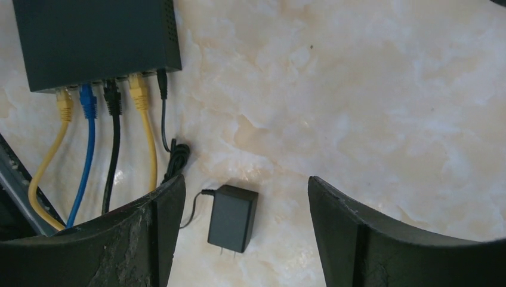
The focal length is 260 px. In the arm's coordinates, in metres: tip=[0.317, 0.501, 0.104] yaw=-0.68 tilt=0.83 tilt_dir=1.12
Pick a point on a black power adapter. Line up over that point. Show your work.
Black power adapter: pixel (234, 203)
Spot straight below the gripper: (270, 162)
Offset right in the image ≈ -0.025 m
Offset up in the image ≈ -0.032 m
Image right, in the arm's axes = (cos(yaw), sin(yaw)) = (cos(-0.68), sin(-0.68)) = (0.778, -0.629)
Image up, in the arm's axes = (-sin(yaw), cos(yaw)) = (0.629, 0.778)
Move = offset right × image right + offset up × image up = -0.025 × (0.778, -0.629) + (-0.032) × (0.629, 0.778) = (-0.040, -0.009) m
Goal = tip + move = (0.317, 0.501) + (-0.040, -0.009) = (0.277, 0.492) m
Length of the move = √((-0.040)² + (-0.009)²) = 0.041 m
Lined up to begin with (within 0.02 m)? 0.041 ≥ 0.02, so no
